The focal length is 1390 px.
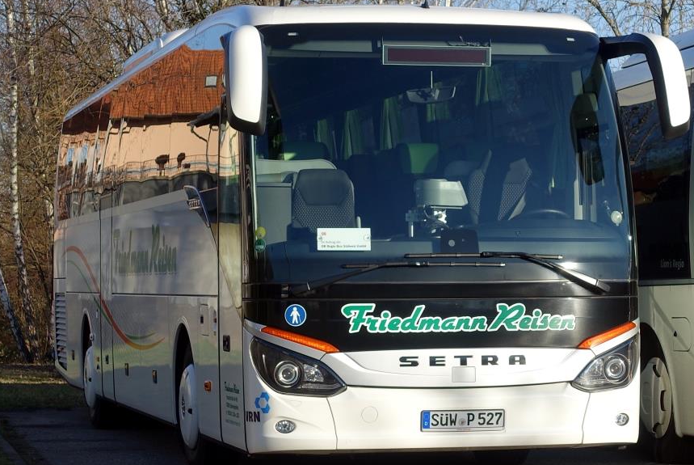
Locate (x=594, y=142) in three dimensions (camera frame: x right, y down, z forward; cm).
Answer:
(160, -58, 895)

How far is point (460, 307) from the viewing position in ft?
27.9

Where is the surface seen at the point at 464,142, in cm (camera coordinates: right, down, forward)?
(74, -57, 880)

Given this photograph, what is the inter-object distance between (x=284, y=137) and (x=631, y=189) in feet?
7.51

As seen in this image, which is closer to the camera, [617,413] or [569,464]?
[617,413]

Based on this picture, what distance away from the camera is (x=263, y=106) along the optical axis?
837 cm

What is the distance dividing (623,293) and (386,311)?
5.06 ft

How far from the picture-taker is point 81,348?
1565cm

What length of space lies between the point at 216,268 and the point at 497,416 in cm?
223

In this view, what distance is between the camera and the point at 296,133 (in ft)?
28.4

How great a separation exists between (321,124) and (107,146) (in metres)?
5.91

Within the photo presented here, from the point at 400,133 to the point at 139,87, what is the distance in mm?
4639

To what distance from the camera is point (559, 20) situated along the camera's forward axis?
9257 mm

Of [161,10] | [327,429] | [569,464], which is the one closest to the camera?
[327,429]

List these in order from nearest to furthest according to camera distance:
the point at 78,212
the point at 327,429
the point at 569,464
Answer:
the point at 327,429
the point at 569,464
the point at 78,212

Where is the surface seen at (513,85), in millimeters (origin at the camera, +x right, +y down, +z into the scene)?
(1081, -956, 9013)

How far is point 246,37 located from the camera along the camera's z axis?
8.29 meters

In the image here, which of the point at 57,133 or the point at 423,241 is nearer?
the point at 423,241

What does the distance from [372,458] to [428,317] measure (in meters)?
3.27

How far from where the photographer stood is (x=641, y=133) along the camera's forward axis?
11520 millimetres

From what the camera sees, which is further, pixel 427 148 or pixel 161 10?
pixel 161 10

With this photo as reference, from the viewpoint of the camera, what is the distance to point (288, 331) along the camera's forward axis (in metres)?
8.41

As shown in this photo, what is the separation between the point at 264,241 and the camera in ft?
27.9
